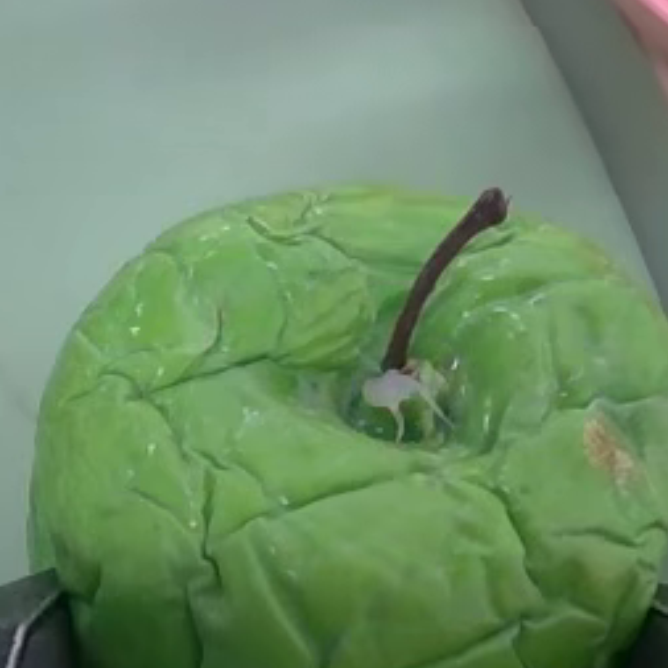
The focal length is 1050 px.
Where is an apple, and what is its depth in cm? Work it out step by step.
Position in the image: (368, 463)
Edge pixels: (29, 537), (663, 552)
Size in the image = sqrt((663 - 29)^2 + (552 - 537)^2) = 634 px
Actual size ≈ 5.4 cm
Depth = focal length * actual size / size in the image = 1050 * 5.4 / 634 = 8.9 cm
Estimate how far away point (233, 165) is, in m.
0.186
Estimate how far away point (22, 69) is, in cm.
19.7
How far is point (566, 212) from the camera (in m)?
0.176
